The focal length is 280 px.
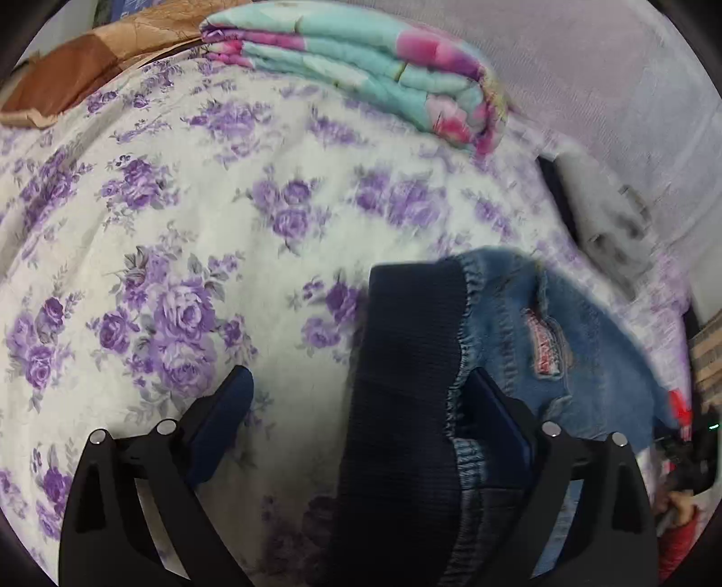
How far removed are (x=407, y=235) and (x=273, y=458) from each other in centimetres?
13.8

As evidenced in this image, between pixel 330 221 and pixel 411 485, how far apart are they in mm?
133

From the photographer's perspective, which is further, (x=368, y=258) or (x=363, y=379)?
(x=368, y=258)

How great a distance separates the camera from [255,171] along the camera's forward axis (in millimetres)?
148

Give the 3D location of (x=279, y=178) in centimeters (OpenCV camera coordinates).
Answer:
(-4.7, -7.2, 15.2)

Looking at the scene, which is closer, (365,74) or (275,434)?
(275,434)

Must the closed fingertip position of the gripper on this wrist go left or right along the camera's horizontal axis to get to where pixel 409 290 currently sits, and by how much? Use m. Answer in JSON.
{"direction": "right", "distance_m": 0.023}

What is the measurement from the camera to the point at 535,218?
11.02 inches

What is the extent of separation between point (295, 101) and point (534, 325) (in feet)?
0.852

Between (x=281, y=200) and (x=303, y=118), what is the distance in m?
0.105

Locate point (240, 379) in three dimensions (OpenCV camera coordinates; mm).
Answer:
(-41, 29, 88)

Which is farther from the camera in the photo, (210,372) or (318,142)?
(318,142)

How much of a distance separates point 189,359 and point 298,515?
0.233 feet

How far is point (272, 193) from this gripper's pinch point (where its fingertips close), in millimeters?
106

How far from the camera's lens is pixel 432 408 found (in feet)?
0.307

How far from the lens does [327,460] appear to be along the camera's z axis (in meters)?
0.091

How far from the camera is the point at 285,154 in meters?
0.164

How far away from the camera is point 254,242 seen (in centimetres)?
12.6

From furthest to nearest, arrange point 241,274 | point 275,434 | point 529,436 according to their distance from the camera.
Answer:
point 241,274, point 275,434, point 529,436

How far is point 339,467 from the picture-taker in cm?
9.1

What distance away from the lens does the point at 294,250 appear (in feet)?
0.437

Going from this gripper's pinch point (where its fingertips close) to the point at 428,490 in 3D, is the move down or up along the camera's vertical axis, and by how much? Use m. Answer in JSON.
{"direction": "down", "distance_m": 0.030}

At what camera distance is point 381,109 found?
25.3 centimetres

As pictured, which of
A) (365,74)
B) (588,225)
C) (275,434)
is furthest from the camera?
(588,225)

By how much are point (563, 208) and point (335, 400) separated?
0.458 metres

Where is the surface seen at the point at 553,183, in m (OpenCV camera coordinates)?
(0.356, -0.207, 0.380)

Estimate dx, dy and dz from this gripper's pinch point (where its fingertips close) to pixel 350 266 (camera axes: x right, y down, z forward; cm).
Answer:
(-0.3, -5.0, 0.9)
